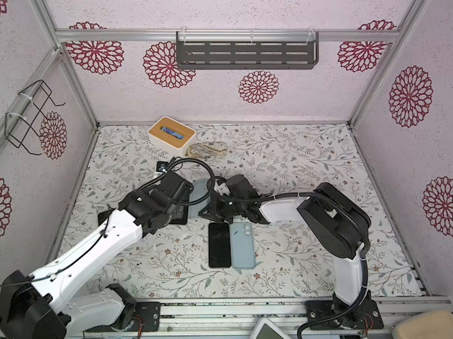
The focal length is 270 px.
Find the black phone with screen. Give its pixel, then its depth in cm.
(220, 248), 87.1 cm
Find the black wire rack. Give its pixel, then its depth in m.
(17, 126), 0.739 m
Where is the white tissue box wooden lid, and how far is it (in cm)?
(167, 135), 112.0 cm
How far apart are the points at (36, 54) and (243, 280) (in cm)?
95.8
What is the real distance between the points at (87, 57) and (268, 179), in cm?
82.3
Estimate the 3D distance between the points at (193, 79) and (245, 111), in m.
0.286
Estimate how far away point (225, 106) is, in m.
1.220
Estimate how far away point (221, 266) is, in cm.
83.7
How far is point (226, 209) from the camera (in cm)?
84.2
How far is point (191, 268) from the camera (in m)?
0.845
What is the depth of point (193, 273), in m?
0.835
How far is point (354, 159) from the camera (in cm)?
111.9
